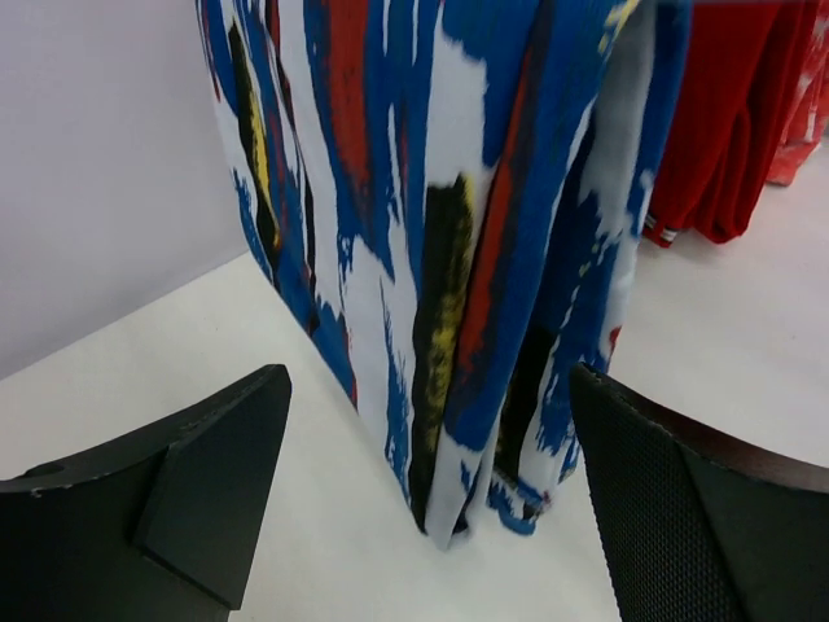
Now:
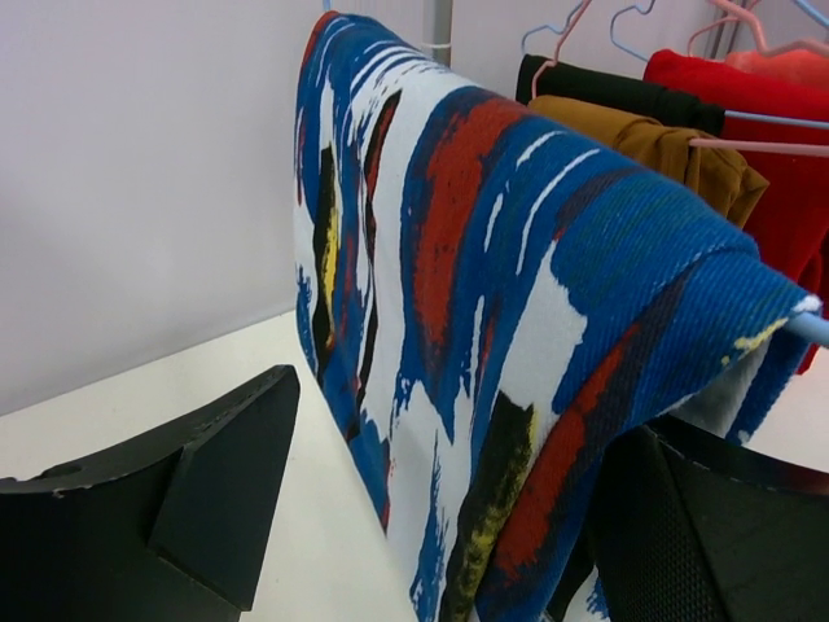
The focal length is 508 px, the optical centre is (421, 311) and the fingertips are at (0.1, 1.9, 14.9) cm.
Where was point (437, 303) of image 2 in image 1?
[356, 136]
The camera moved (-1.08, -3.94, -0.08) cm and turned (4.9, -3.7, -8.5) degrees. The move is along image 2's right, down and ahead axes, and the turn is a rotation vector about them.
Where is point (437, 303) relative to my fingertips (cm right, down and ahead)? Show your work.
In image 1: (356, 136)
Lens distortion: small
With the camera's turn undone = (356, 136) rotated by (-4.9, 3.7, 8.5) degrees = (413, 179)
Parallax in y = 179 − 303 = -124 px
Pixels from centre = 179 − 311 = -132 px
Depth = (focal length × move down − pixels from centre × move ahead) ÷ parallax = (508 × (-3.94) − (-132) × (-0.08)) ÷ (-124) = (-2001.52 − 10.56) ÷ (-124) = -2012.08 ÷ (-124) = 16.2 cm
Right of the camera = (x − centre x) × depth ÷ focal length = (437 − 421) × 16.2 ÷ 508 = 0.5 cm
Down from the camera = (y − centre y) × depth ÷ focal length = (303 − 311) × 16.2 ÷ 508 = -0.3 cm
Offset = (right, down, depth) − fingertips = (0.5, -0.3, 16.2) − (0.1, 1.9, 14.9) = (0.4, -2.2, 1.3) cm
Between the fingers? no
